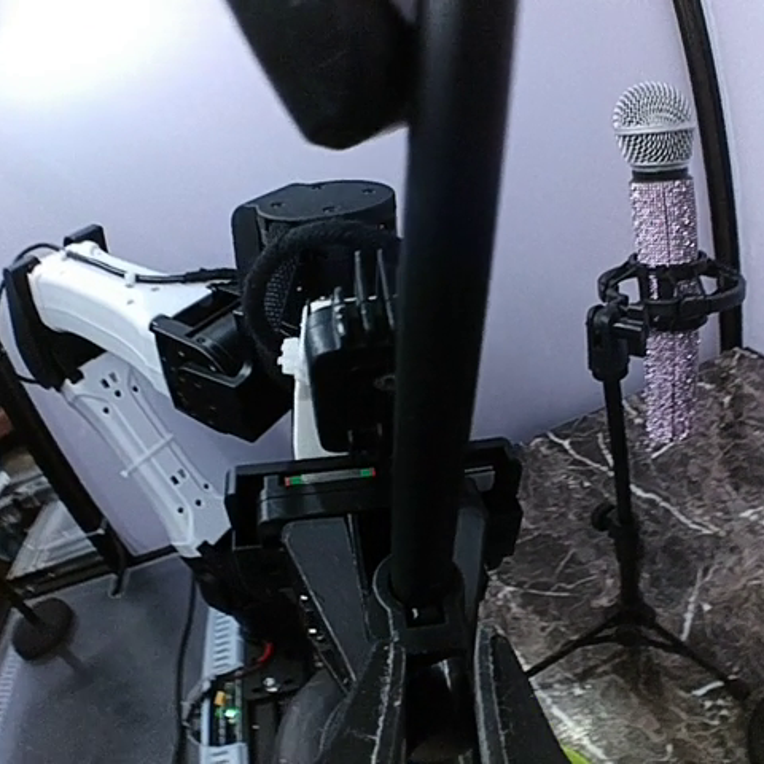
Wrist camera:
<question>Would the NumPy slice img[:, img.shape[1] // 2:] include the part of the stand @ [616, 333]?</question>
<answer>yes</answer>
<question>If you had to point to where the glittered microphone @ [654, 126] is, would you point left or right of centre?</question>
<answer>right</answer>
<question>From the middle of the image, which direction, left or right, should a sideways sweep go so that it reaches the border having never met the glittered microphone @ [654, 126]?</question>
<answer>left</answer>
